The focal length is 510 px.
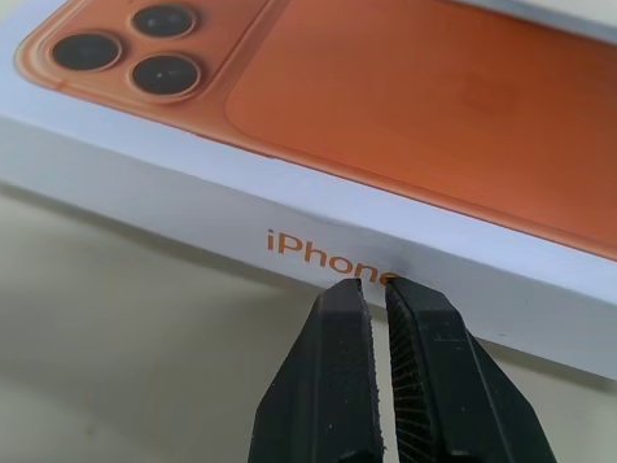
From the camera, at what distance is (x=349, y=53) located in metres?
0.119

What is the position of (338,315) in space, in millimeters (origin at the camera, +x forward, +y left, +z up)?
(79, -5, -13)

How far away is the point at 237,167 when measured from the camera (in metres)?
0.096

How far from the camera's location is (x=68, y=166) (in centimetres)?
10.6

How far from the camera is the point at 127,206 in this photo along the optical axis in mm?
109

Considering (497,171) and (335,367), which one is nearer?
(335,367)

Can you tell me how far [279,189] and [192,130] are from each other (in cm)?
2.2

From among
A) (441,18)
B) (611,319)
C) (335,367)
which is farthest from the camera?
(441,18)

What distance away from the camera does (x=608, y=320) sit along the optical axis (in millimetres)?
89

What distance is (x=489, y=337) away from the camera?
0.103 m

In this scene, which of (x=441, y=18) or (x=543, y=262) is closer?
(x=543, y=262)

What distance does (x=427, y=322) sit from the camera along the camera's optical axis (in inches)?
2.92

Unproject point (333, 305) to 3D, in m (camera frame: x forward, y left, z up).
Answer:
(0.082, -0.004, -0.012)

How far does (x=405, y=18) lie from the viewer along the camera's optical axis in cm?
13.0

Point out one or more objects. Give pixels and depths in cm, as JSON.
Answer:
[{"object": "lid", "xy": [456, 105], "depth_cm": 11.2}]

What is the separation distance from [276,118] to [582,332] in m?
0.072

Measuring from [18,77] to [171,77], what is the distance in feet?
0.100

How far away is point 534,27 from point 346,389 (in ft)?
0.386
